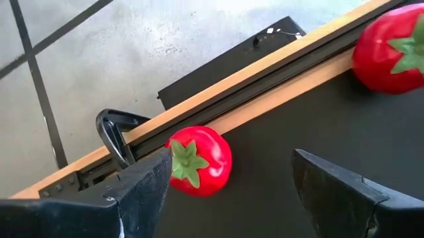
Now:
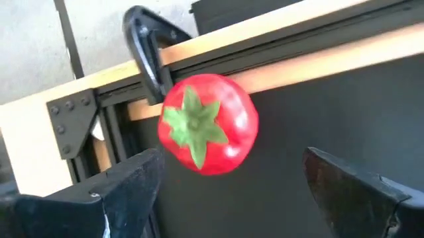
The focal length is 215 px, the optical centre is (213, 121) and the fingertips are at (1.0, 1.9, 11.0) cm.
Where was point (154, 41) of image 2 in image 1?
[118, 129]
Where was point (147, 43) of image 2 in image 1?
[113, 132]
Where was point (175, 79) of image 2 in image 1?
[136, 151]
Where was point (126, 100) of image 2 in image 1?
[102, 174]
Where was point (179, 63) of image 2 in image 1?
[140, 138]
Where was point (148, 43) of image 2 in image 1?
[113, 132]
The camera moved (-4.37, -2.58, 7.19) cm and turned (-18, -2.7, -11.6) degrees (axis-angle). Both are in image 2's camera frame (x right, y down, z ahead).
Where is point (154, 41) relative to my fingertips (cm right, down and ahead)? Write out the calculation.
In image 1: (118, 129)
Lens distortion: small
Corrected for the turn = (118, 129) rotated by (18, 2.7, 11.6) degrees = (133, 41)
Disparity in x = 133 - 154 = -21 px
Pixels from centre = 133 - 213 = -80 px
Depth = (focal length * move right - pixels from centre * move ahead) / disparity = (215 * (-4.37) - (-80) * 7.19) / (-21) = (-939.55 - (-575.2)) / (-21) = -364.35 / (-21) = 17.4 cm
Right of the camera = (x - centre x) * depth / focal length = (154 - 213) * 17.4 / 215 = -4.8 cm
Down from the camera = (y - centre y) * depth / focal length = (41 - 121) * 17.4 / 215 = -6.5 cm
From the fingertips = (right, down, depth) - fingertips = (-4.8, -6.5, 17.4) - (1.0, 1.9, 11.0) = (-5.8, -8.4, 6.4) cm
Between the fingers? no
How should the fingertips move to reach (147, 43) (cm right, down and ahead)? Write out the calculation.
In image 1: (113, 132)
Lens distortion: small
Corrected for the turn = (113, 132) rotated by (18, 2.7, 11.6) degrees = (127, 44)
Disparity in x = 127 - 147 = -20 px
Pixels from centre = 127 - 213 = -86 px
Depth = (focal length * move right - pixels from centre * move ahead) / disparity = (215 * (-4.37) - (-86) * 7.19) / (-20) = (-939.55 - (-618.34)) / (-20) = -321.21 / (-20) = 16.1 cm
Right of the camera = (x - centre x) * depth / focal length = (147 - 213) * 16.1 / 215 = -4.9 cm
Down from the camera = (y - centre y) * depth / focal length = (43 - 121) * 16.1 / 215 = -5.8 cm
From the fingertips = (right, down, depth) - fingertips = (-4.9, -5.8, 16.1) - (1.0, 1.9, 11.0) = (-5.9, -7.7, 5.1) cm
Between the fingers? no
